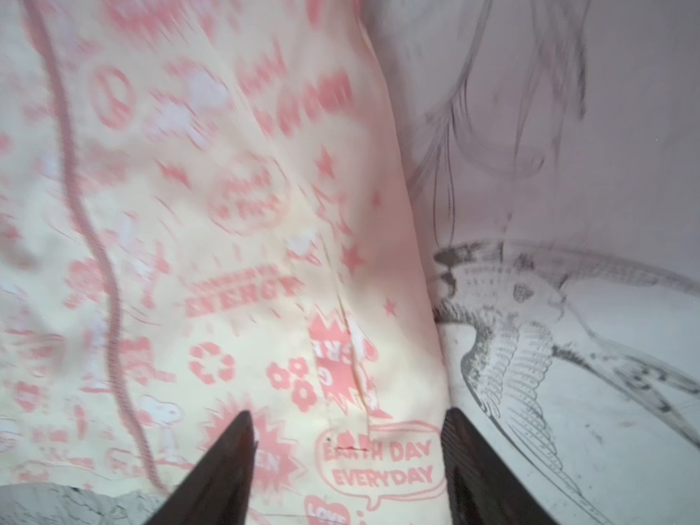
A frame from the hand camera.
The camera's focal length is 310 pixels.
Q: Is it more than 2 inches from the camera to the spot at <282, 39>? True or false?
A: true
Q: The spot at <201, 149> is how far from the camera?
A: 6.3 inches
Q: What's the depth of the spot at <602, 163> in this frame?
A: 4.7 inches
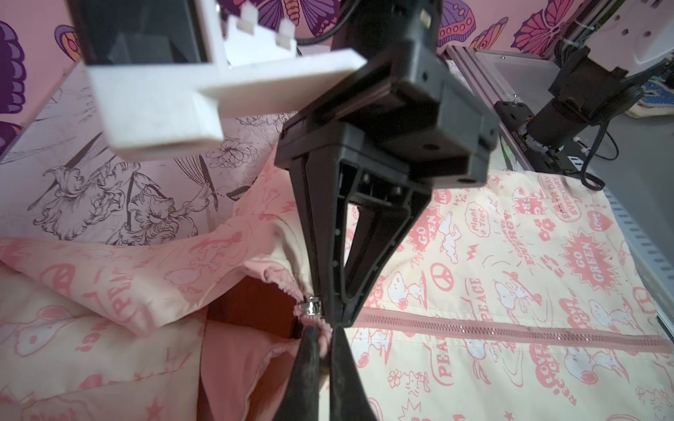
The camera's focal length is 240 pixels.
Q: Is it more than 2 inches from the camera to the spot at <398, 218>? True or false?
A: true
Q: The spot at <184, 18> is how far from the camera?
A: 2.5 inches
Q: What's the depth of the spot at <92, 302> in this frame?
A: 6.2 inches
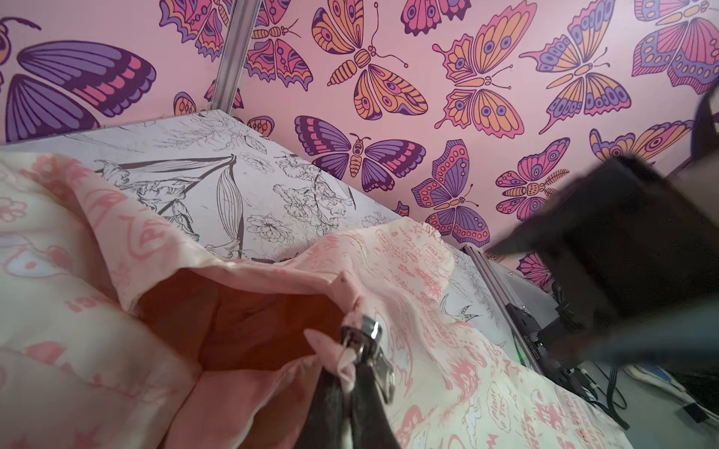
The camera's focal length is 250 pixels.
Q: Is it more than 30 inches from the camera to the spot at <538, 406>? True or false?
A: false
Q: The spot at <431, 175> is how far from the camera?
A: 25.3 inches
Q: What's the depth of the spot at <184, 133> in this frame?
A: 16.4 inches
